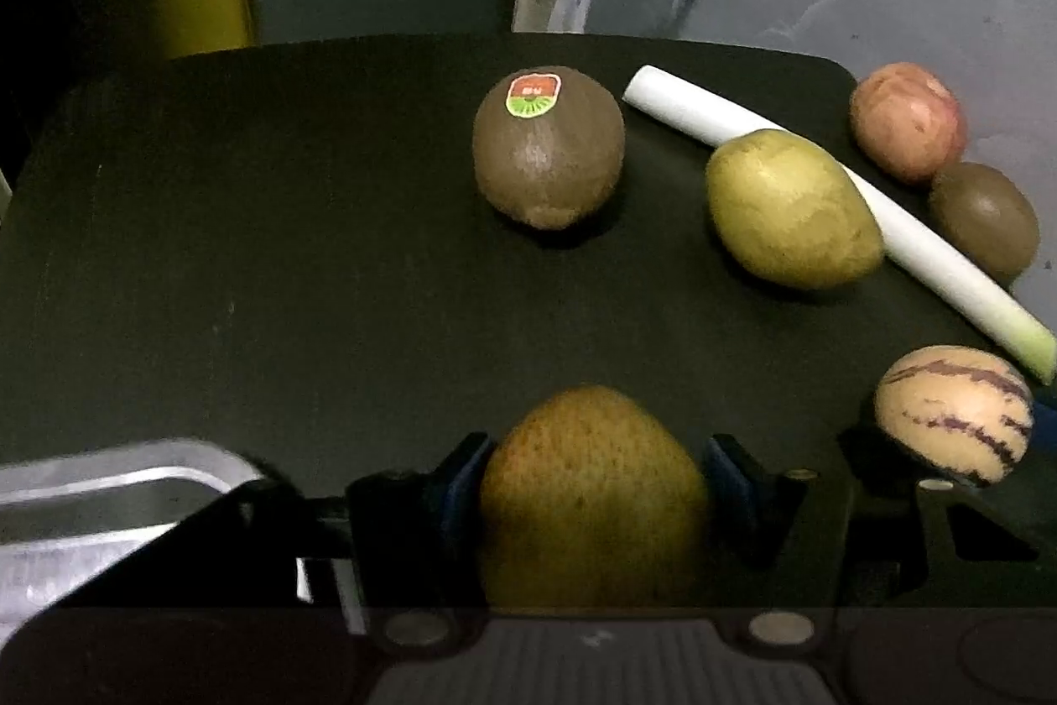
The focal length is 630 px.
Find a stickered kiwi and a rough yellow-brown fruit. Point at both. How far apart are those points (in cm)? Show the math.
Stickered kiwi: pixel (547, 147), depth: about 20.1 cm
Rough yellow-brown fruit: pixel (593, 512), depth: about 11.5 cm
Gap across the image: about 9.2 cm
Depth gap = 20.1 - 11.5 = 8.6 cm
Total distance = sqrt(gap across the image^2 + depth gap^2) = sqrt(9.2^2 + 8.6^2) = 12.6 cm
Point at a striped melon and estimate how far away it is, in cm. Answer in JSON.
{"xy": [954, 415], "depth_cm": 16.0}
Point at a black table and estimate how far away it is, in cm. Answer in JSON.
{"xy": [257, 260], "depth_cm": 19.4}
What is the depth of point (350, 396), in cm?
17.6
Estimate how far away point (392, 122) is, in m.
0.248
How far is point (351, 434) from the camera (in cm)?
16.9
